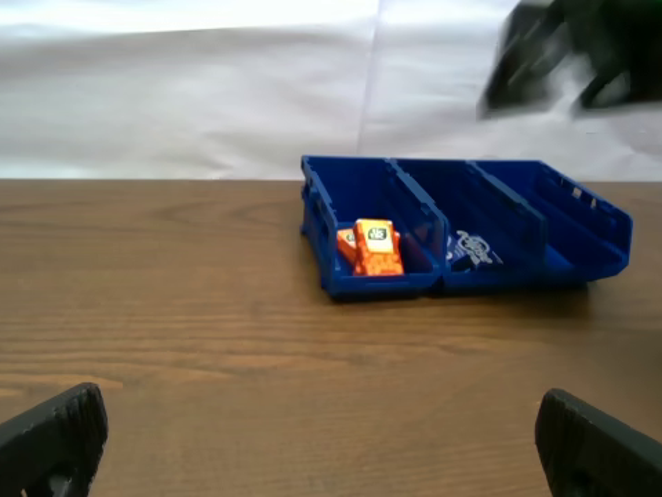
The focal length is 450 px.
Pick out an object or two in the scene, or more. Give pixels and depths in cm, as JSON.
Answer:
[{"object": "blue tray", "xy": [597, 247], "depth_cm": 46.2}]

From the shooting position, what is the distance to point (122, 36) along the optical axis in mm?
492

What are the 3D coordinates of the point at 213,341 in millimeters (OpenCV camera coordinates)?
(-92, 73, 346)

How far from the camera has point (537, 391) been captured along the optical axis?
342 millimetres

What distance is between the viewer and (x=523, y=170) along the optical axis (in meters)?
0.550

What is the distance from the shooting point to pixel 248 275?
16.81 inches

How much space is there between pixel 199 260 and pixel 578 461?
0.400 metres

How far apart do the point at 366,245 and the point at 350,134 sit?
0.254 m

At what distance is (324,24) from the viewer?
530mm

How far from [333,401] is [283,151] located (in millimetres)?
383

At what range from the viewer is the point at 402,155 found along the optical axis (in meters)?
0.647

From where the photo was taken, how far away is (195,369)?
0.320 meters

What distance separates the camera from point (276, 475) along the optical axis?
0.852 ft

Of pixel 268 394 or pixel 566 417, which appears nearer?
pixel 566 417

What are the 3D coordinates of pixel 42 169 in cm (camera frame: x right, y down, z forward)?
(-36.6, -10.1, 54.8)

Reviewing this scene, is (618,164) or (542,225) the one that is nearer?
(542,225)

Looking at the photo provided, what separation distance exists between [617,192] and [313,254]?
0.550m

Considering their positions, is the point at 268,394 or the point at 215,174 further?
the point at 215,174
